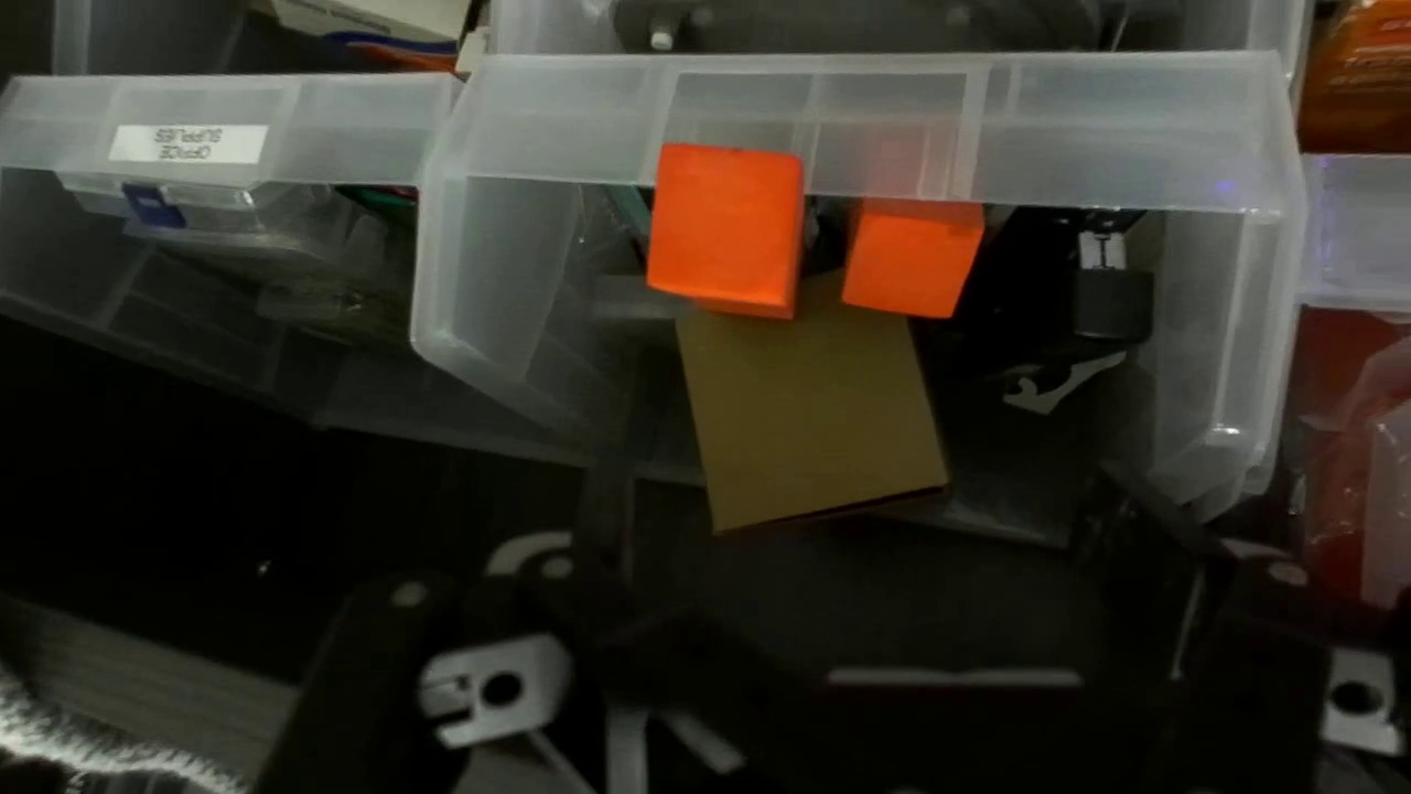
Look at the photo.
The smaller orange-red block lies at roughly 252 millimetres from the camera.
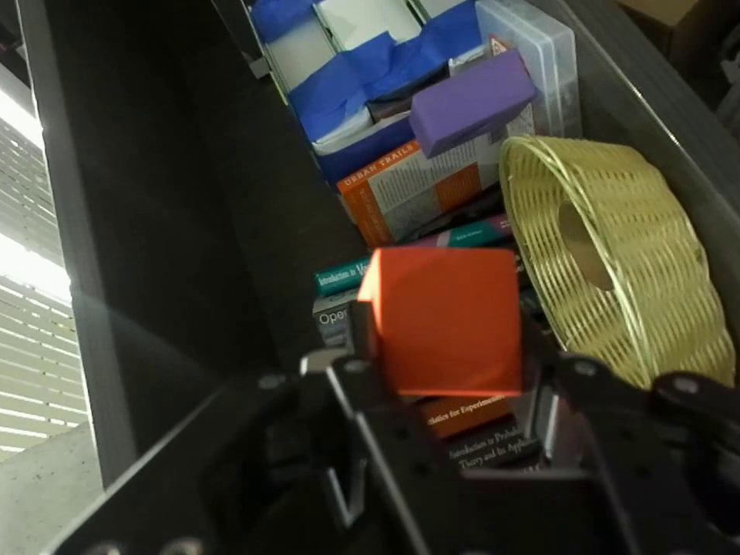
The basket lies at roughly 309 millimetres from the camera.
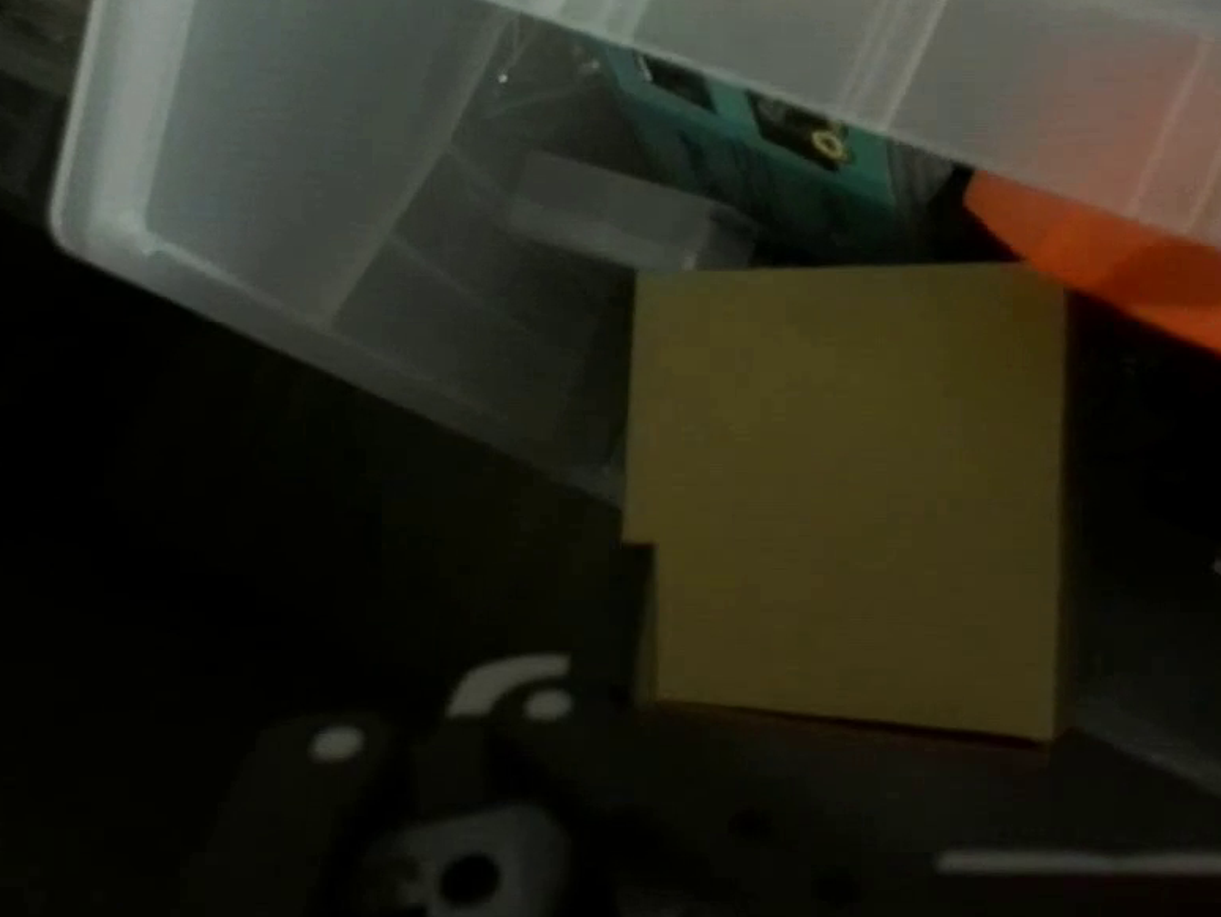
The tan box lies at roughly 246 millimetres from the camera.
